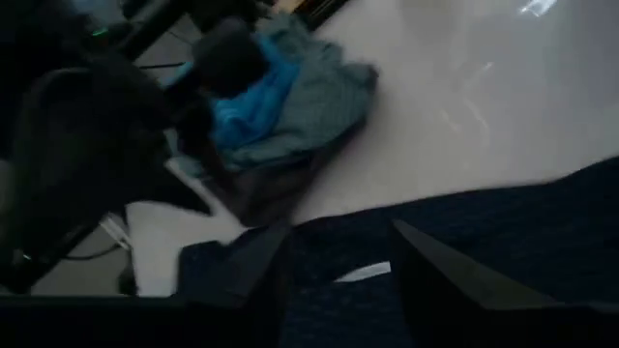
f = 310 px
- Could you figure out which of the cloth at column 503, row 222 and the surface at column 83, row 204 is farther away? Reply in plain English.
- It would be the cloth at column 503, row 222.
- Could you figure out which of the surface at column 380, row 44 and the surface at column 522, row 251 is farther away? Reply in plain English.
- It would be the surface at column 380, row 44.
- Could you figure out which of the surface at column 413, row 113 and the surface at column 204, row 201 is farther away? Reply in plain English.
- It would be the surface at column 413, row 113.
- Between the surface at column 380, row 44 and the cloth at column 503, row 222, what's the distance? I need it in inches. No need to be exact. Reply in plain English.
- Around 12 inches.
- For this image, determine the depth of the surface at column 592, row 37. I need it in inches. No need to be exact. Reply in plain English.
- It's 12 inches away.
- Please estimate how far the surface at column 83, row 204 lies from the surface at column 592, row 37. I need it in inches. No need to be exact. Reply in plain English.
- About 18 inches apart.
- Along the viewing direction, how far away is the surface at column 594, row 116? I need it in inches. No need to be exact. Reply in plain English.
- The camera is 11 inches from the surface at column 594, row 116.
